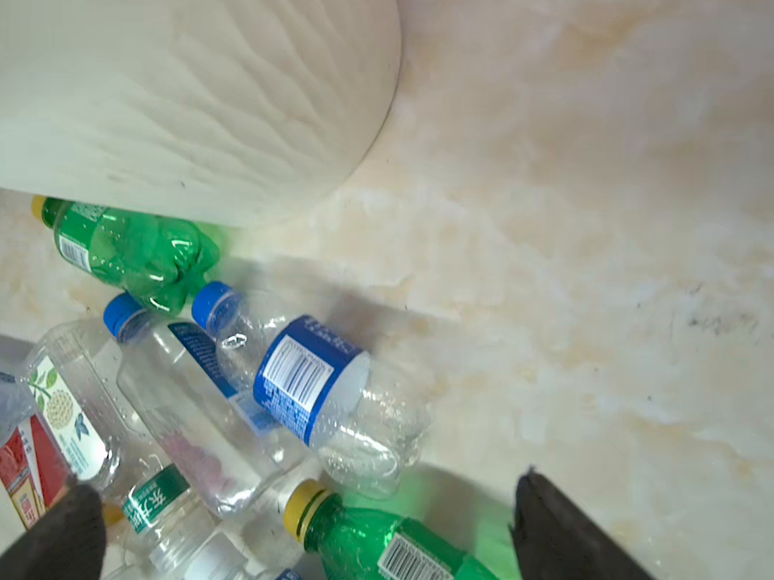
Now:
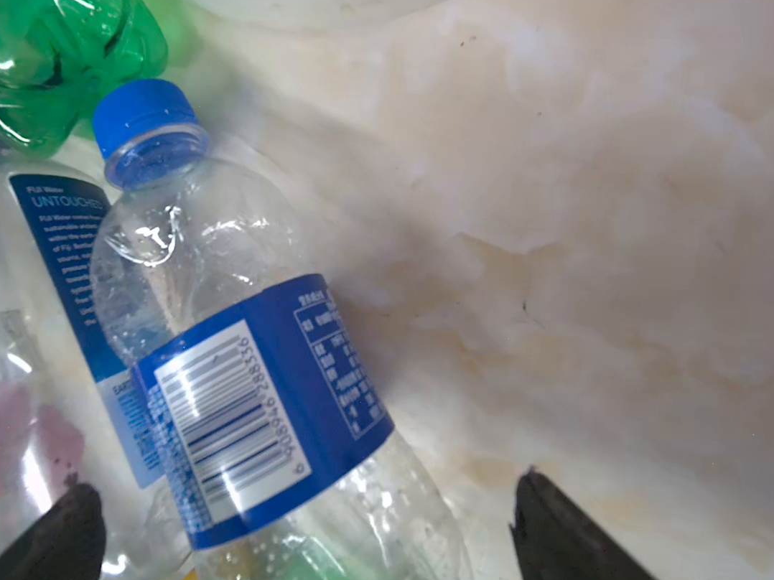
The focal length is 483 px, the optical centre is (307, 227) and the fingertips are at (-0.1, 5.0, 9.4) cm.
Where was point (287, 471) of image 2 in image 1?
[324, 374]
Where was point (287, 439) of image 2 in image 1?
[320, 363]
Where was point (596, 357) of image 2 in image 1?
[440, 317]
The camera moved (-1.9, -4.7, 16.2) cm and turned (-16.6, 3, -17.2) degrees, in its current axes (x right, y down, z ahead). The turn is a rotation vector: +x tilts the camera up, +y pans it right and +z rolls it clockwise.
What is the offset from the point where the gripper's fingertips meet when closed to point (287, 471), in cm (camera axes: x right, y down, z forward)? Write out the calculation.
Same point in image 1: (324, 374)
Lens distortion: small
Without the rotation = (324, 374) rotated by (16.6, -3, 17.2) degrees = (277, 227)
Parallax in y = 227 - 471 = -244 px
Pixels from centre = 227 - 227 = 0 px
Depth = (focal length · move down - pixels from centre · move ahead) / parallax = (483 · (-4.7) - 0 · 16.2) / (-244) = (-2270.1 - 0) / (-244) = -2270.1 / (-244) = 9.3 cm
Right of the camera ≈ -0.4 cm
Down from the camera ≈ 4.4 cm
Offset = (right, down, depth) - fingertips = (-0.4, 4.4, 9.3) - (-0.1, 5.0, 9.4) = (-0.3, -0.6, -0.1) cm
Between the fingers? yes
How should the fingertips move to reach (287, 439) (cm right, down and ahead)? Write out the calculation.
Same point in image 1: (320, 363)
Lens distortion: small
Without the rotation = (320, 363) rotated by (16.6, -3, 17.2) degrees = (276, 216)
Parallax in y = 216 - 439 = -223 px
Pixels from centre = 216 - 227 = -11 px
Depth = (focal length · move down - pixels from centre · move ahead) / parallax = (483 · (-4.7) - (-11) · 16.2) / (-223) = (-2270.1 - (-178.2)) / (-223) = -2091.9 / (-223) = 9.4 cm
Right of the camera ≈ -0.4 cm
Down from the camera ≈ 3.9 cm
Offset = (right, down, depth) - fingertips = (-0.4, 3.9, 9.4) - (-0.1, 5.0, 9.4) = (-0.3, -1.1, 0.0) cm
Between the fingers? maybe
